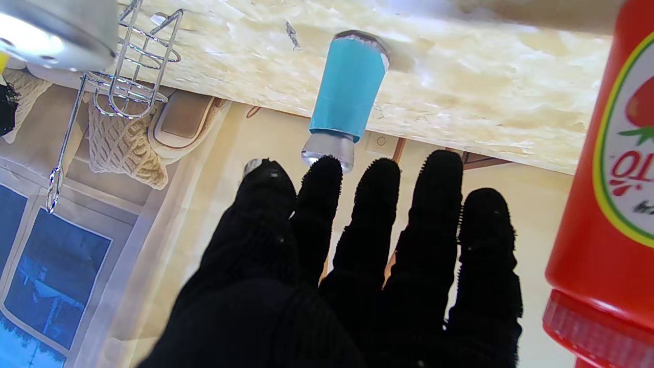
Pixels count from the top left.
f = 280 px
Operator: How far away does the point at x=372, y=122 sit from the point where this was shot in cm?
Robot: 38 cm
Operator: Which has more distance from the camera: the point at x=602, y=27 or the point at x=626, y=136?
Robot: The point at x=602, y=27
Operator: Who is nearer to the camera, the point at x=458, y=43 or the point at x=219, y=139?
Robot: The point at x=458, y=43
